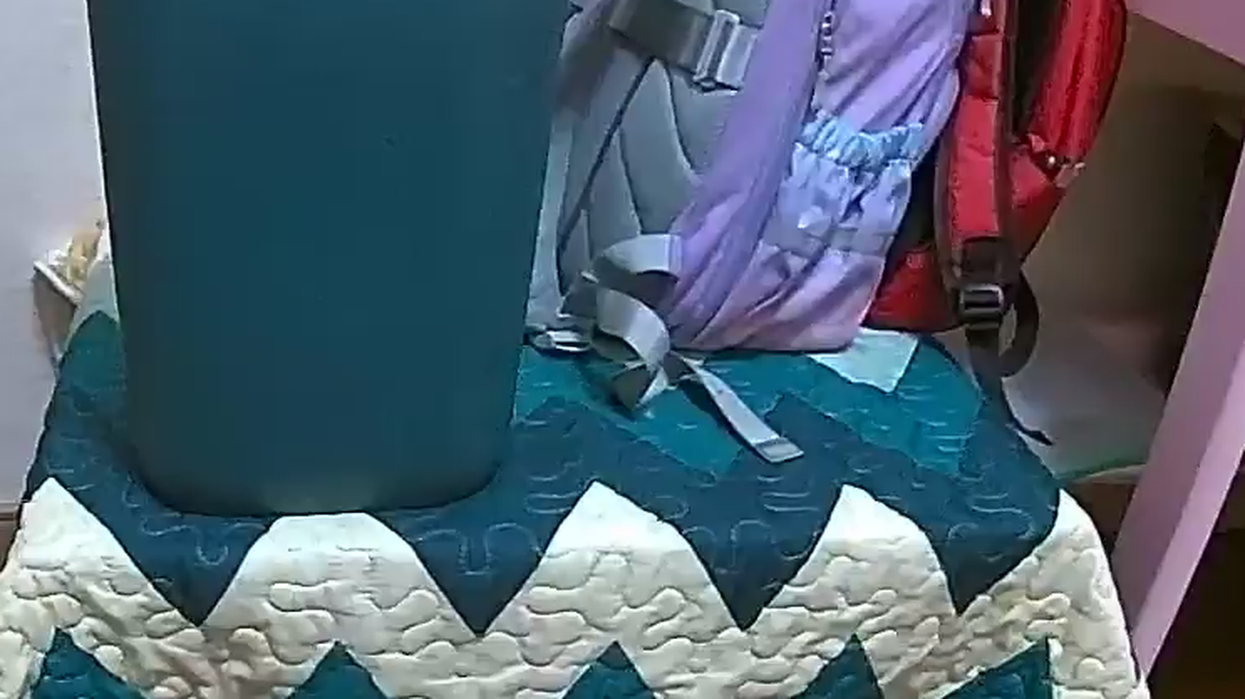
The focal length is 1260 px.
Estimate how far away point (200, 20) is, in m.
0.472
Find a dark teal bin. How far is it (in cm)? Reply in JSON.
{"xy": [320, 190], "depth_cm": 52.7}
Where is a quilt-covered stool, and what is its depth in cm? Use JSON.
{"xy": [535, 634], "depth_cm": 64.6}
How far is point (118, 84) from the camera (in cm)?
50.0
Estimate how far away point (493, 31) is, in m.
0.499
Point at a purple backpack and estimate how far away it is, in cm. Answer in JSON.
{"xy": [761, 47], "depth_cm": 67.5}
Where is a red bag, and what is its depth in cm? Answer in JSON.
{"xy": [1021, 114], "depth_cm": 76.1}
